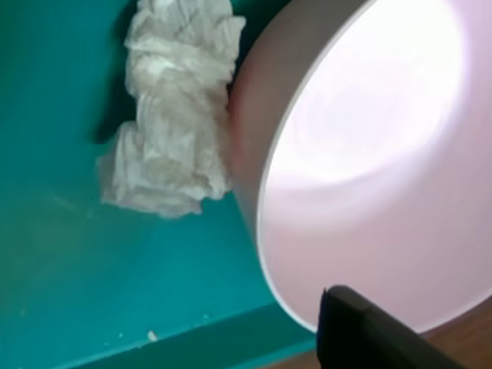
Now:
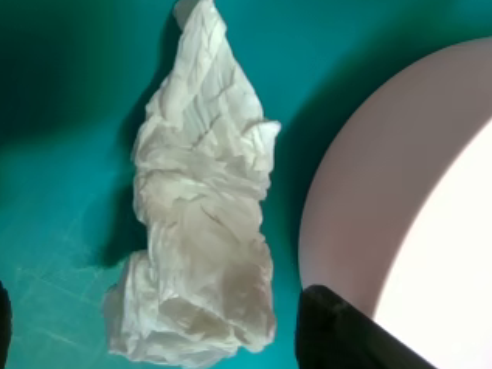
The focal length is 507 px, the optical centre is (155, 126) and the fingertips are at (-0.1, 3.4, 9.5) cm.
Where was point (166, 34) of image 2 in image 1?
out of view
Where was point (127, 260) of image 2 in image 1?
[118, 130]
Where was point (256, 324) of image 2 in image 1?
[218, 175]
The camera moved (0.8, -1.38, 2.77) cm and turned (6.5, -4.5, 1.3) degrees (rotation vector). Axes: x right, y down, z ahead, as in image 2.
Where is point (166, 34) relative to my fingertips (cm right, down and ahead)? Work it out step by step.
Same point in image 1: out of view, so can't triangulate
Depth ~ 11.5 cm
Right of the camera = (x - centre x) * depth / focal length = (166 - 155) * 11.5 / 507 = 0.2 cm
Down from the camera = (y - centre y) * depth / focal length = (34 - 126) * 11.5 / 507 = -2.1 cm
From the fingertips = (right, down, depth) - fingertips = (0.2, -2.1, 11.5) - (-0.1, 3.4, 9.5) = (0.3, -5.5, 2.0) cm
Would the fingertips close on that exact spot? no
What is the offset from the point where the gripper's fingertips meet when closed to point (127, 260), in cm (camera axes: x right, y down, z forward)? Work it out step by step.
Same point in image 1: (118, 130)
Lens distortion: small
With the camera's turn undone = (118, 130) rotated by (-6.5, 4.5, -1.3) degrees = (159, 188)
Shift in y = 188 - 260 = -72 px
Pixels from centre = 188 - 126 = 62 px
Depth = (focal length * move down - pixels from centre * move ahead) / shift = (507 * (-1.38) - 62 * 2.77) / (-72) = (-699.66 - 171.74) / (-72) = -871.4 / (-72) = 12.1 cm
Right of the camera = (x - centre x) * depth / focal length = (127 - 155) * 12.1 / 507 = -0.7 cm
Down from the camera = (y - centre y) * depth / focal length = (260 - 126) * 12.1 / 507 = 3.2 cm
From the fingertips = (right, down, depth) - fingertips = (-0.7, 3.2, 12.1) - (-0.1, 3.4, 9.5) = (-0.6, -0.2, 2.6) cm
Would the fingertips close on that exact spot? no
